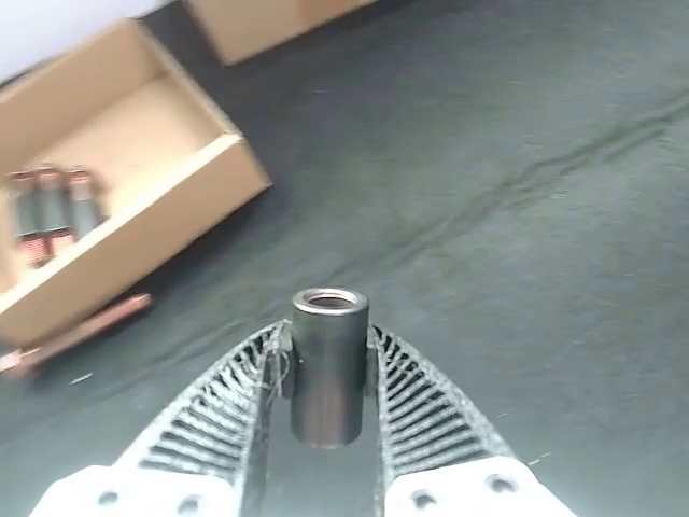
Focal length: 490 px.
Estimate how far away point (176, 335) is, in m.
0.256
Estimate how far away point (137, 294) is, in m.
0.272
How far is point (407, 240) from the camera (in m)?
0.250
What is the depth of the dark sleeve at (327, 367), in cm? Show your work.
Actual size ≈ 1.8 cm
Edge pixels: (294, 364), (366, 371)
Size in the image = sqrt((366 - 294)^2 + (371 - 364)^2) = 72 px
Distance = focal length * actual size / size in the image = 490 * 1.8 / 72 = 12.2 cm
